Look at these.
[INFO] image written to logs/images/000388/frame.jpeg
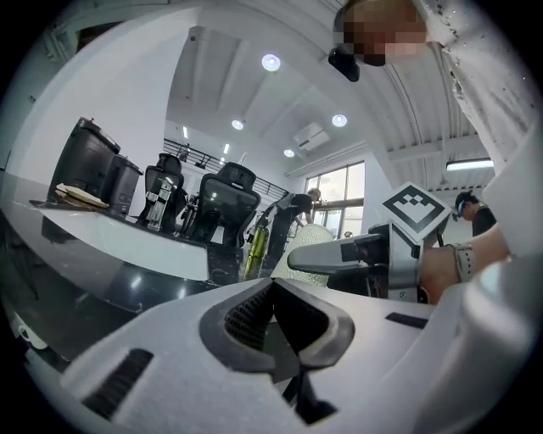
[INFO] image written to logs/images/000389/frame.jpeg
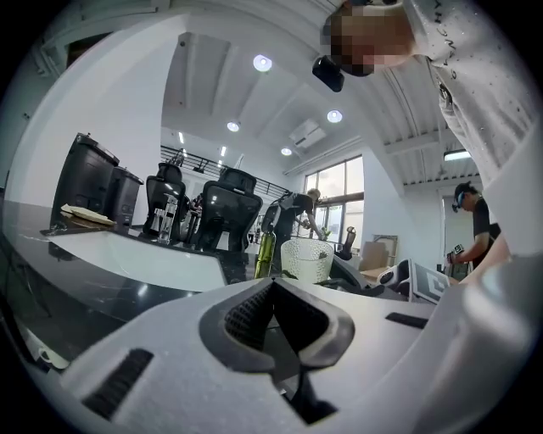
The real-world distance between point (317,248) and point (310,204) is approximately 128.9 cm.
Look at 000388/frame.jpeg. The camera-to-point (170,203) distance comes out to 97.2 cm.
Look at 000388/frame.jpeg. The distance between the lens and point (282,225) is 146.0 cm.
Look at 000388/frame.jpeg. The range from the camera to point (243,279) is 29.9 cm.
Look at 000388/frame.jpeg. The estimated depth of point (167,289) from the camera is 13.5 cm.
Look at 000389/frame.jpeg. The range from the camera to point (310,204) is 141.5 cm.
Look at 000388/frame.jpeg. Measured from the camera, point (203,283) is 20.1 cm away.
